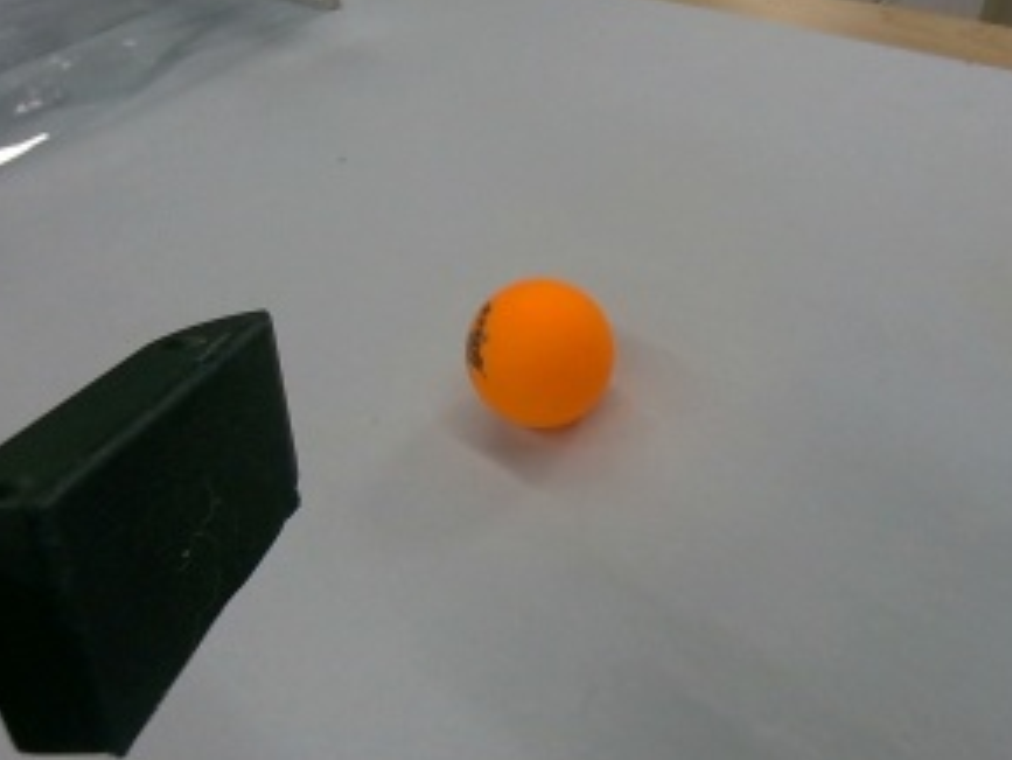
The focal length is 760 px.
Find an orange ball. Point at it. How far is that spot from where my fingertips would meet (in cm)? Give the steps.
Where the fingertips would meet: at (671, 394), depth ≈ 11.2 cm
Orange ball: at (544, 351), depth ≈ 19.4 cm
Forward = object depth - fingertip depth = 19.4 - 11.2 = 8.2 cm
Right of the fingertips ≈ -2.6 cm
Down from the fingertips ≈ -0.6 cm
Distance = √(forward² + right² + down²) = √(8.2² + (-2.6)² + (-0.6)²) = 8.6 cm
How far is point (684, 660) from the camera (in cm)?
16.7
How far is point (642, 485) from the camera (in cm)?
20.1
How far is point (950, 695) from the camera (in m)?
0.158
